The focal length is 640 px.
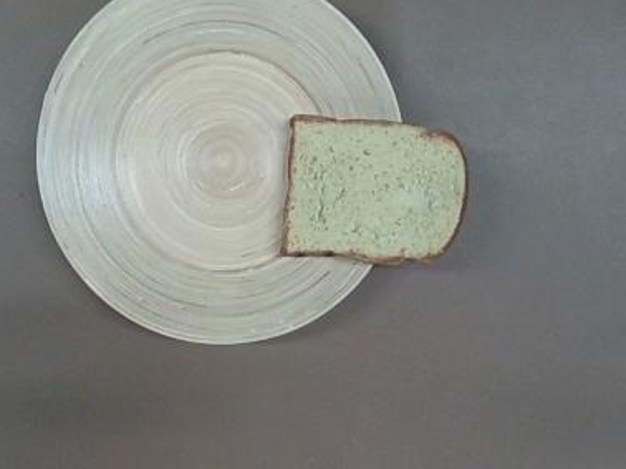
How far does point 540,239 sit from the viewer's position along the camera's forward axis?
0.574m

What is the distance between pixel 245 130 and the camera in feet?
1.801

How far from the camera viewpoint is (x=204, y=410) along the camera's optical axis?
1.867 ft

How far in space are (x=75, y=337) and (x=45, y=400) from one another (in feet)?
0.218

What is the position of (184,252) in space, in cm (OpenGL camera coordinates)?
(-11.1, -1.6, -54.9)

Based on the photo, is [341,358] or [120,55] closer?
[120,55]

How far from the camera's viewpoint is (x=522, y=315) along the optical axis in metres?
0.577

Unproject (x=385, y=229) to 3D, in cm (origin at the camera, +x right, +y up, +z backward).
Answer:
(5.6, 0.3, -51.4)

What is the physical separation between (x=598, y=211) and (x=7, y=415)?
0.558m

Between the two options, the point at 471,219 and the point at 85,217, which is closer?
the point at 85,217

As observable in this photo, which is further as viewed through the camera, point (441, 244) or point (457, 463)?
point (457, 463)

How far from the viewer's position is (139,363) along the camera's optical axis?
564 millimetres

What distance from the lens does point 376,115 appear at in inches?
21.22

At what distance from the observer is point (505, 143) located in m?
0.568

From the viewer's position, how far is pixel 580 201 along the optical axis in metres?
0.573

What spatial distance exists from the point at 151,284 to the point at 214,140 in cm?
13.4

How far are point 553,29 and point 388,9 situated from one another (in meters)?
0.138

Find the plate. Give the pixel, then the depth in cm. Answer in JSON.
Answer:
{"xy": [164, 217], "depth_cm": 54.8}
